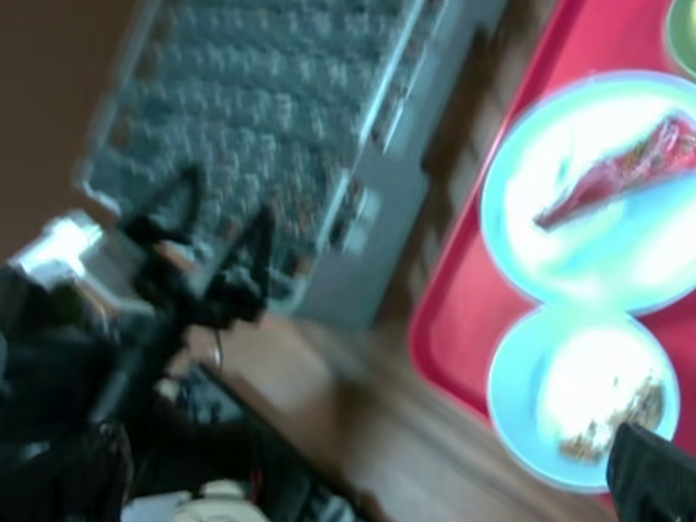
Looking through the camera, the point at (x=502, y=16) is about 473 millimetres away.
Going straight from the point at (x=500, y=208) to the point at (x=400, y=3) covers 206 millimetres.
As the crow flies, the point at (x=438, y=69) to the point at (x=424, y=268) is 180 millimetres.
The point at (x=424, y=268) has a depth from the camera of 472 millimetres.
